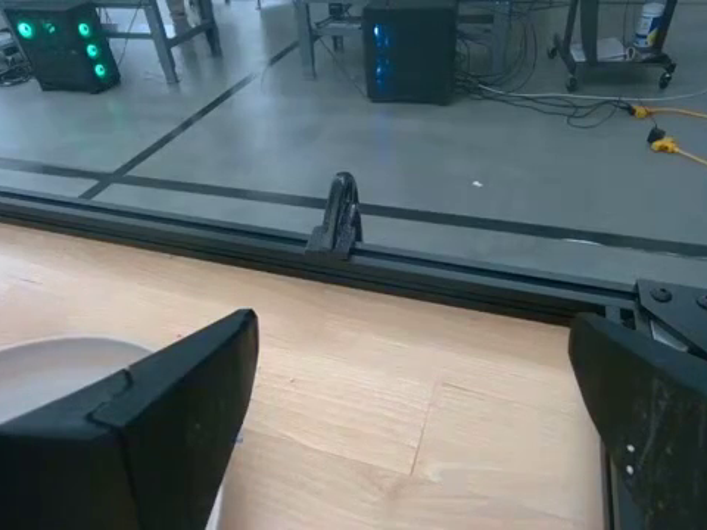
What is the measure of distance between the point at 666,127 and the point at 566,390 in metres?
2.317

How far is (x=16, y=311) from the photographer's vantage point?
0.947ft

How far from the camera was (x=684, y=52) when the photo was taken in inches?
103.21

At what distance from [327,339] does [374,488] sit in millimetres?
84

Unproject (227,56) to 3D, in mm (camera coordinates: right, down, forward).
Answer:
(-841, -1395, 3206)

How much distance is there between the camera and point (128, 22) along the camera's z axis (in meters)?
3.413

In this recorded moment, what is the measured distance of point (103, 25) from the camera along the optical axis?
129.06 inches

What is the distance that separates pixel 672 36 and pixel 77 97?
11.982 ft

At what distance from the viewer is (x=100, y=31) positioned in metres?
3.126

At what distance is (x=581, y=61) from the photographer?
7.970 ft

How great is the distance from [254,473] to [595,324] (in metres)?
0.155

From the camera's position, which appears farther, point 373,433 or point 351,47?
point 351,47

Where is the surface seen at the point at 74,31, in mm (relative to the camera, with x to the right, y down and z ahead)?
(-1722, -1442, 2977)

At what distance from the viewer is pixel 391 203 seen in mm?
1753

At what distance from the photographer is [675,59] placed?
8.452 feet

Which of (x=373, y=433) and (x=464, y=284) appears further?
(x=464, y=284)

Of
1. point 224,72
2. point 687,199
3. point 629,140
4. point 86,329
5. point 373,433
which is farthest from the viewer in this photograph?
point 224,72
